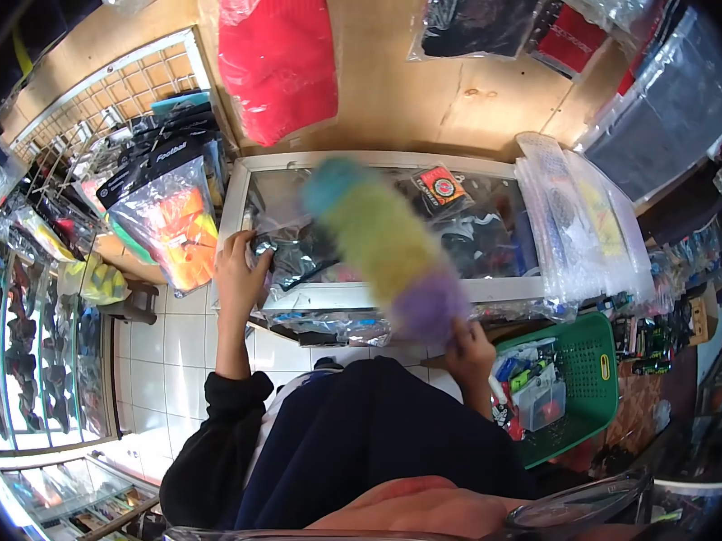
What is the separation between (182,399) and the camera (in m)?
1.219

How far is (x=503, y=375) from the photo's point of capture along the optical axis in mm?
837

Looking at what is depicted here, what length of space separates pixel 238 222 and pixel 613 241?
785mm

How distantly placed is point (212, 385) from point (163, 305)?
4.720 ft

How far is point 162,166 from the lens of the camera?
12.05 inches

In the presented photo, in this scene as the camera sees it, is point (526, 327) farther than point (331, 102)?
Yes

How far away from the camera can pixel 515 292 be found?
45.0cm

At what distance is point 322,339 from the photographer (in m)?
1.045

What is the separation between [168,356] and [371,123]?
1.600 m

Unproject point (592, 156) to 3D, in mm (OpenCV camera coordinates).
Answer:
(231, -114, 187)

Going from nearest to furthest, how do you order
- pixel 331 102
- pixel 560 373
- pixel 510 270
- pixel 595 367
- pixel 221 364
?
1. pixel 331 102
2. pixel 221 364
3. pixel 510 270
4. pixel 595 367
5. pixel 560 373

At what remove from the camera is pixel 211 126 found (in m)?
0.342

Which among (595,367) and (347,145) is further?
(595,367)

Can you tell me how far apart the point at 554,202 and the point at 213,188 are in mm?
633

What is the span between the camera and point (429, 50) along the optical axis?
202 millimetres

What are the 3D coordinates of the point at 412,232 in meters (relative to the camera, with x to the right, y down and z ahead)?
(0.067, -0.049, 0.357)

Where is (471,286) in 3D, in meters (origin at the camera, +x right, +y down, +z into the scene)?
(0.177, 0.026, 0.419)

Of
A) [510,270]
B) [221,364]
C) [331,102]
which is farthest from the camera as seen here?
[510,270]

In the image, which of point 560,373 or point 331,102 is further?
point 560,373

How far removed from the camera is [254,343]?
1360 mm

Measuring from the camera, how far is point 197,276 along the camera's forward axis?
1.519 ft

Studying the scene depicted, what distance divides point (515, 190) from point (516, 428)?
0.812 meters

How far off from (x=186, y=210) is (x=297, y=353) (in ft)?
3.756
